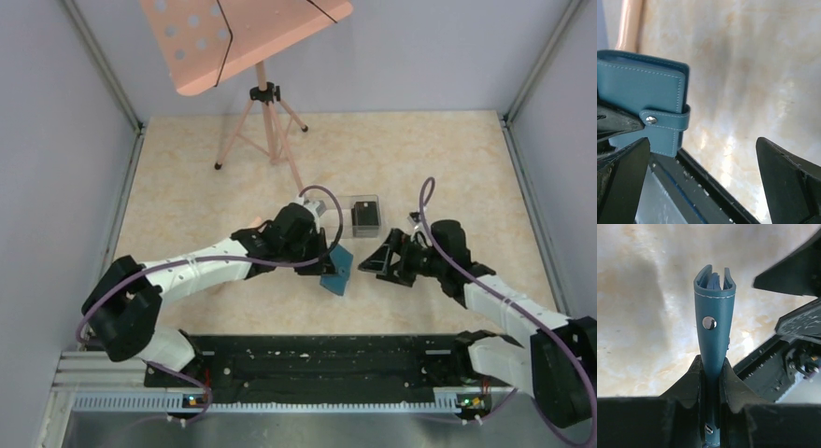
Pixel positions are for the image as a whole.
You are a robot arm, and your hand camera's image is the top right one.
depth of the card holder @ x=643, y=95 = 17.1 centimeters
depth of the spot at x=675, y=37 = 30.2 centimeters
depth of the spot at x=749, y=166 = 22.5 centimeters
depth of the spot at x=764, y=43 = 17.7 centimeters
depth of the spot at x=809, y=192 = 7.4 centimeters
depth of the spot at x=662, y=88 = 16.4 centimeters
